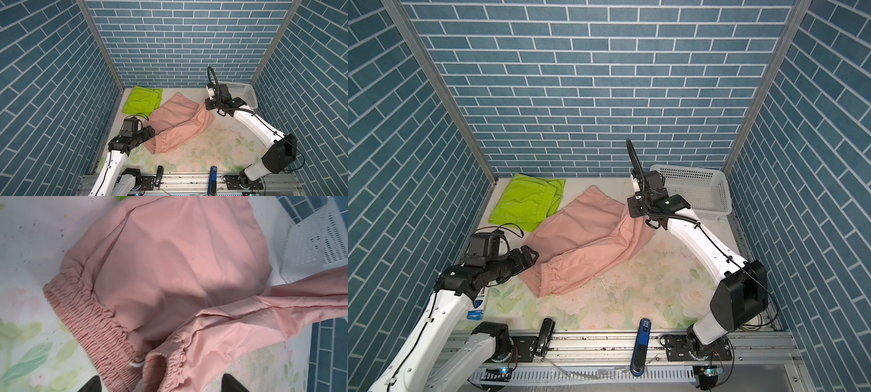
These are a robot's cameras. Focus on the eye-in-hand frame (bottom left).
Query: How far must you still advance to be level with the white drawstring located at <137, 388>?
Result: 5.6 centimeters.
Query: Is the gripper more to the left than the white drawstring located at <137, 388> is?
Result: No.
